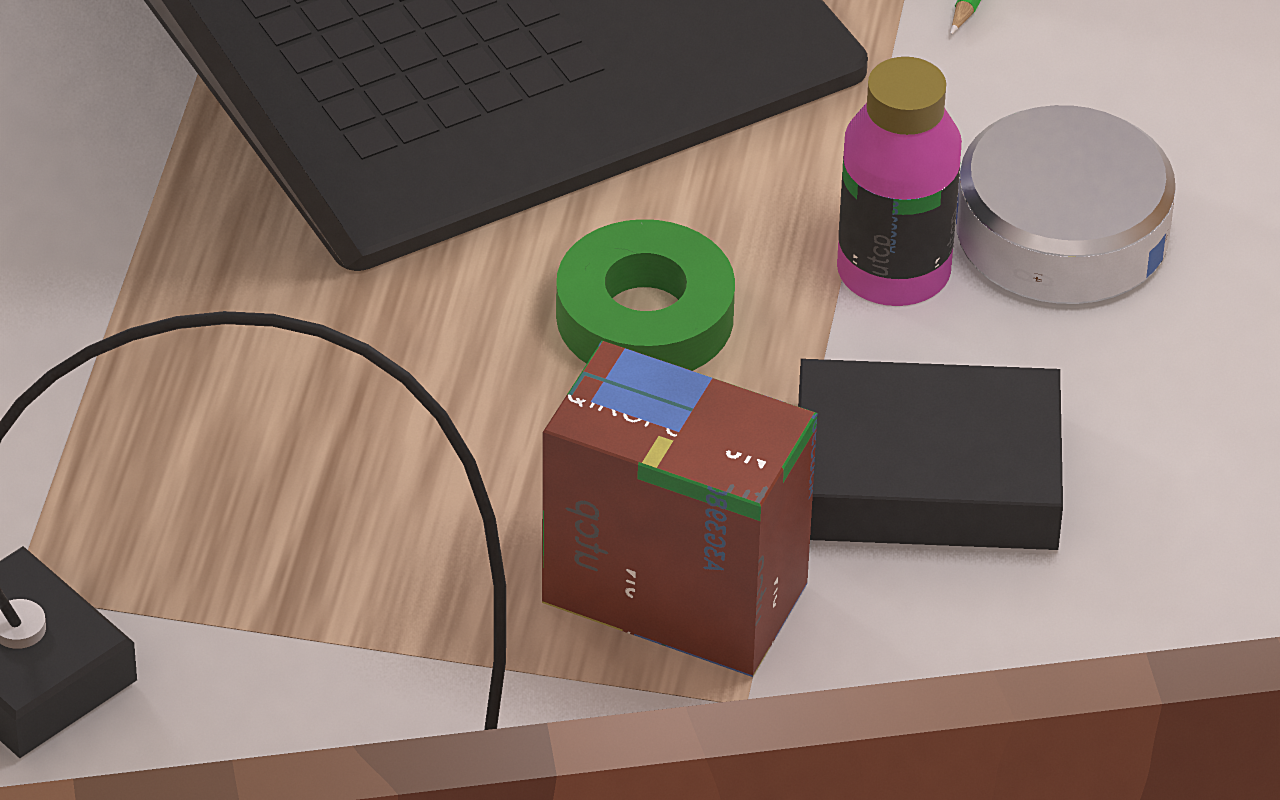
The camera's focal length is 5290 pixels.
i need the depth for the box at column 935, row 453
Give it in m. 1.99
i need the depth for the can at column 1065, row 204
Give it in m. 2.07
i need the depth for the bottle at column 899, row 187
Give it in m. 2.03
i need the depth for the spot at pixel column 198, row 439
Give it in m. 2.02
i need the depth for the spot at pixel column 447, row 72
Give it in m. 2.15
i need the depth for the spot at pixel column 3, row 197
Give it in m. 2.11
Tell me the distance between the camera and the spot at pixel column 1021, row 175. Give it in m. 2.08
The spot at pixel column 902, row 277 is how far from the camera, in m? 2.07
